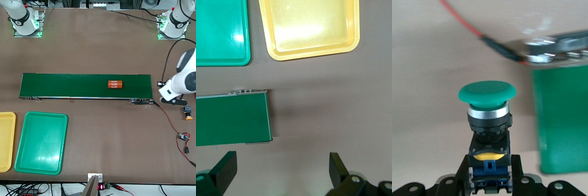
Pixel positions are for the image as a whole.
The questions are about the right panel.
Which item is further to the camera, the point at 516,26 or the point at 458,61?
the point at 458,61

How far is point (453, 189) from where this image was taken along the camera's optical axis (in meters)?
0.112

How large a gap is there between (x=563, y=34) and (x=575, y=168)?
0.172 meters

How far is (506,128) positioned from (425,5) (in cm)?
19.2

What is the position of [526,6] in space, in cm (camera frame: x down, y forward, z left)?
(-11.0, 22.5, -4.4)

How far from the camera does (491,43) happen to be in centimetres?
24.7

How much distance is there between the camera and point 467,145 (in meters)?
0.334

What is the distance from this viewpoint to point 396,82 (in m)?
0.289

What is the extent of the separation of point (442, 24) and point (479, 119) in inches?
6.72

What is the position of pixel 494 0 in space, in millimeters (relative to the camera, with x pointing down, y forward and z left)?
(-116, 226, -6)

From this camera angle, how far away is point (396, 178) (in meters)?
0.388

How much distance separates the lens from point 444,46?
0.258 m

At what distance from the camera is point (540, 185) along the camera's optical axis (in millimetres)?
119

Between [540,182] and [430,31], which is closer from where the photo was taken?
[540,182]

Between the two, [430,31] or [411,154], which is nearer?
[430,31]

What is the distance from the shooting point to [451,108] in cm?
30.2

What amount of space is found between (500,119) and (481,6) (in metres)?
0.165
